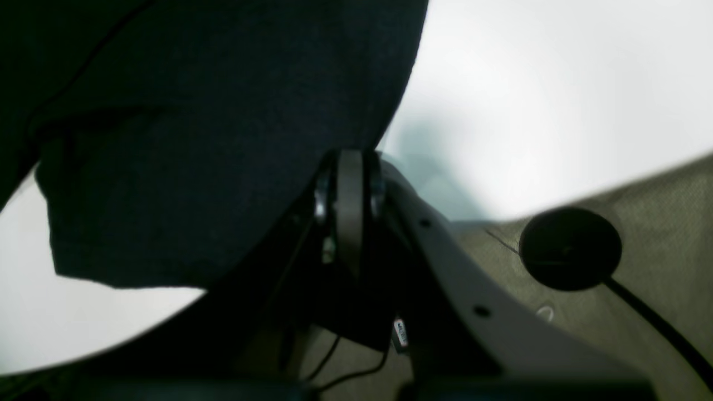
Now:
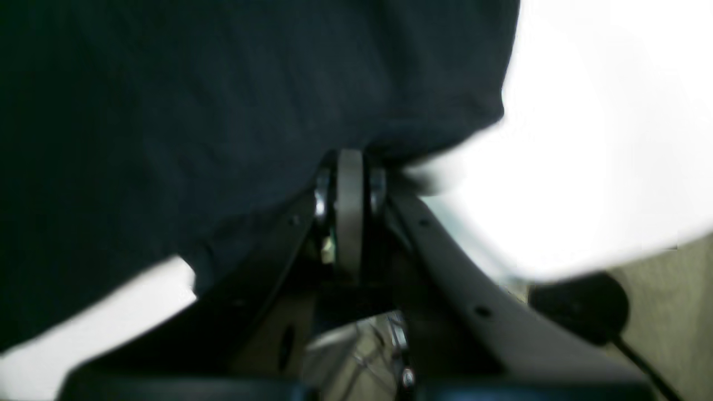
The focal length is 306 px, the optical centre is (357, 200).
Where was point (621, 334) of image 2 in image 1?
[613, 275]
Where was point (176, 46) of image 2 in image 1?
out of view
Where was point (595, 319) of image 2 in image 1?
[588, 263]
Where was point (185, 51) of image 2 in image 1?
out of view
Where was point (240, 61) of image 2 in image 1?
out of view
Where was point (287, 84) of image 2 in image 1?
out of view
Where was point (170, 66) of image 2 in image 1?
out of view
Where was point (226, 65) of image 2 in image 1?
out of view
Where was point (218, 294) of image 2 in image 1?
on the gripper
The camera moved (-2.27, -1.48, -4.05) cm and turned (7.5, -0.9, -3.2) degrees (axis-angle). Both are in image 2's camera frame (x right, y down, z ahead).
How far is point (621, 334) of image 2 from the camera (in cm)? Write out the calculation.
Same point in image 1: (613, 275)
Lens distortion: small
With the camera's turn undone = (613, 275) rotated by (-7.5, 0.9, 3.2) degrees = (627, 336)
Disparity in x = 627 − 621 = 6 px, too small to triangulate
Estimated depth ≈ 73.4 cm
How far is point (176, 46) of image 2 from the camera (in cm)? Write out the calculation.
Same point in image 1: out of view, so can't triangulate
Estimated depth ≈ 17.3 cm
